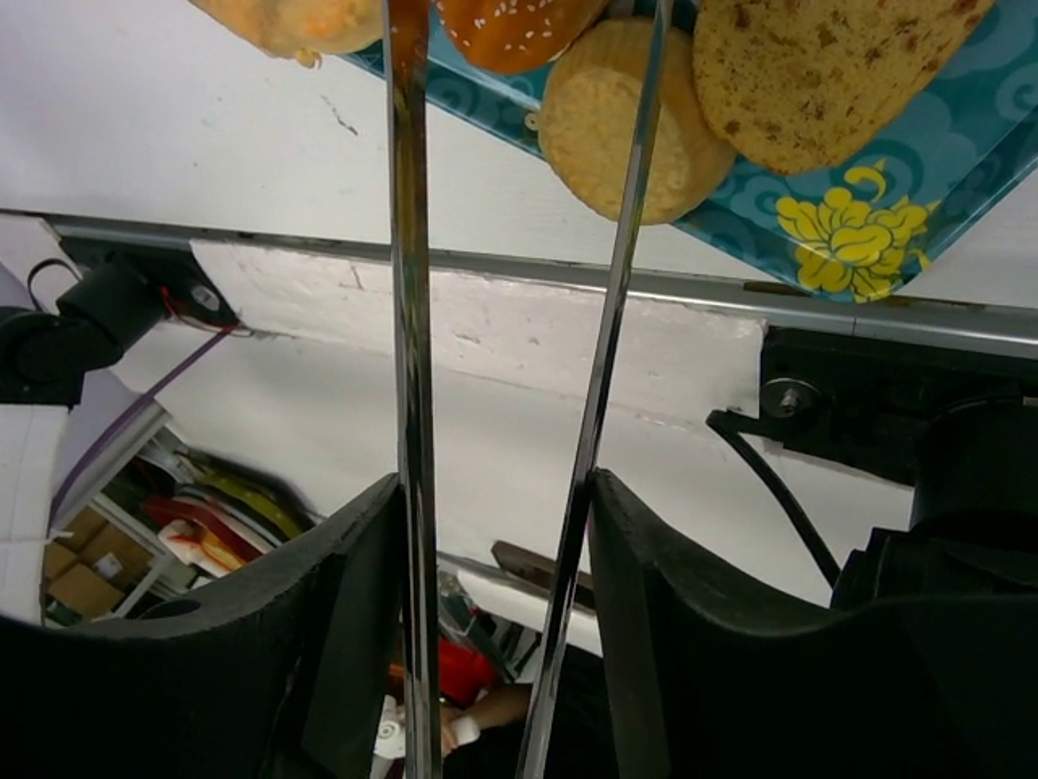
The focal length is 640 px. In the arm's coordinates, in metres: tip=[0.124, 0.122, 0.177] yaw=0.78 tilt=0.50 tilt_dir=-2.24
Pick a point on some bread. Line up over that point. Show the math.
Bread: at (511, 26)
Where the gripper would land: (499, 476)
Offset right in the picture ≈ -0.054 m
Offset up in the picture ≈ 0.048 m
Picture right, in the arm's axes = (cos(yaw), sin(yaw)) = (cos(0.78), sin(0.78)) = (0.711, 0.703)
Picture up, in the arm's axes = (-sin(yaw), cos(yaw)) = (-0.703, 0.711)
Move = offset right × picture right + offset up × picture up = -0.054 × (0.711, 0.703) + 0.048 × (-0.703, 0.711) = (-0.072, -0.004) m
Target = tip + move = (0.124, 0.122) + (-0.072, -0.004) = (0.052, 0.118) m
Length of the move = √((-0.072)² + (-0.004)²) = 0.072 m
Lined up to begin with (within 0.02 m)? 0.072 ≥ 0.02, so no
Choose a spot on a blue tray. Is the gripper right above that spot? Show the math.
Blue tray: at (860, 213)
Where the gripper would land: (499, 476)
Offset right in the picture ≈ 0.057 m
Offset up in the picture ≈ -0.010 m, ignoring height (the point only appears above the landing spot because of the viewpoint)
Picture right, in the arm's axes = (cos(yaw), sin(yaw)) = (cos(0.78), sin(0.78)) = (0.711, 0.703)
Picture up, in the arm's axes = (-sin(yaw), cos(yaw)) = (-0.703, 0.711)
Move = offset right × picture right + offset up × picture up = 0.057 × (0.711, 0.703) + (-0.010) × (-0.703, 0.711) = (0.048, 0.033) m
Target = tip + move = (0.124, 0.122) + (0.048, 0.033) = (0.172, 0.155) m
Length of the move = √(0.048² + 0.033²) = 0.058 m
Lined up (within 0.02 m)? 0.058 ≥ 0.02, so no
